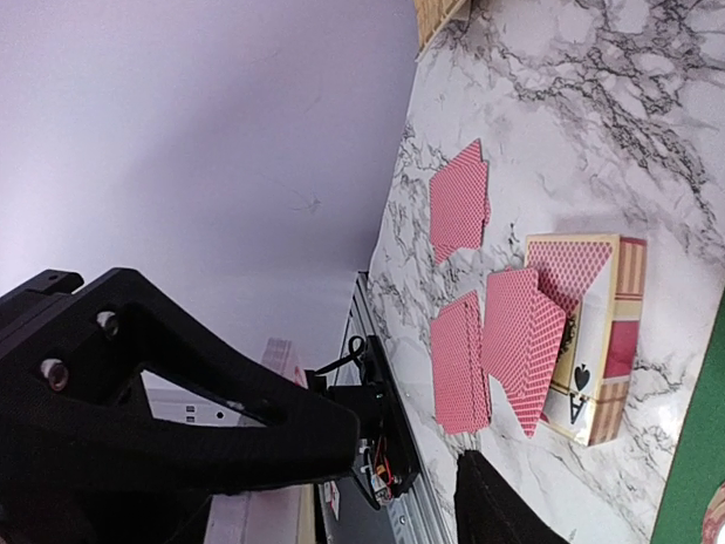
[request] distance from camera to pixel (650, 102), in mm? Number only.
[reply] 136
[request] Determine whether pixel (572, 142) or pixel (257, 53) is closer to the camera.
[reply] pixel (572, 142)
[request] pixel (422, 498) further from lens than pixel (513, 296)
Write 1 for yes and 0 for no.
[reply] 1
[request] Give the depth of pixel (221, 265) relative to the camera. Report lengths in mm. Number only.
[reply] 556
